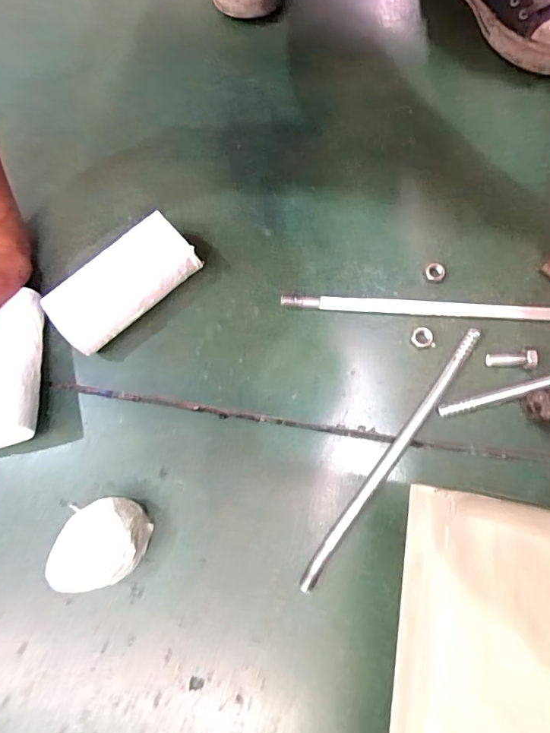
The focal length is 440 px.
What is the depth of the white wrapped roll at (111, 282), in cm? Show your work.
Edges: (59, 333), (183, 237)
Physical size ≈ 14.3 cm
Size in the image = √((183 − 59)² + (333 − 237)²) = 157 px
Depth = focal length × physical size / size in the image = 440 × 14.3 / 157 = 40.1 cm
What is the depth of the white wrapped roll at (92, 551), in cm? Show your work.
Edges: (52, 545), (148, 545)
Physical size ≈ 7.2 cm
Size in the image = 148 − 52 = 96 px
Depth = focal length × physical size / size in the image = 440 × 7.2 / 96 = 33.0 cm
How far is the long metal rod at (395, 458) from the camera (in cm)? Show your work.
Edges: (476, 330), (300, 589)
Physical size ≈ 26.3 cm
Size in the image = √((476 − 300)² + (589 − 330)²) = 313 px
Depth = focal length × physical size / size in the image = 440 × 26.3 / 313 = 37.0 cm
